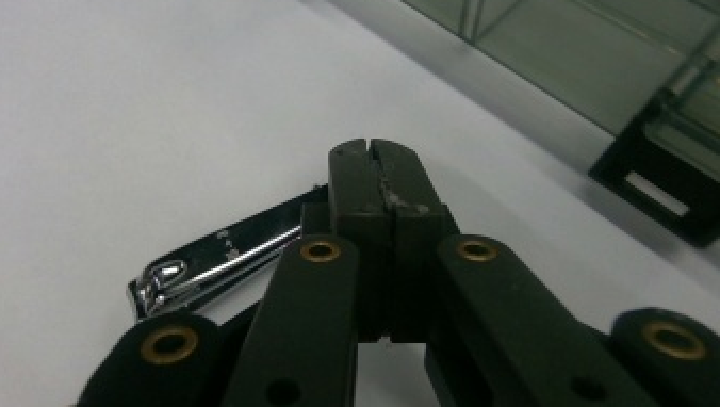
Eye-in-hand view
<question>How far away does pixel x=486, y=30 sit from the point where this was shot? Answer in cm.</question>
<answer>11.7</answer>
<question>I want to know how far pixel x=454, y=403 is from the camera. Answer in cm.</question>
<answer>7.0</answer>
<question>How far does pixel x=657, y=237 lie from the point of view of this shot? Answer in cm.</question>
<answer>10.3</answer>
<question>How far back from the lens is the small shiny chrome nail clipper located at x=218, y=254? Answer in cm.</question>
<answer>10.4</answer>
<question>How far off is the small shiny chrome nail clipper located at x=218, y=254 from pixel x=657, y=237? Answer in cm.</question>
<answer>9.6</answer>
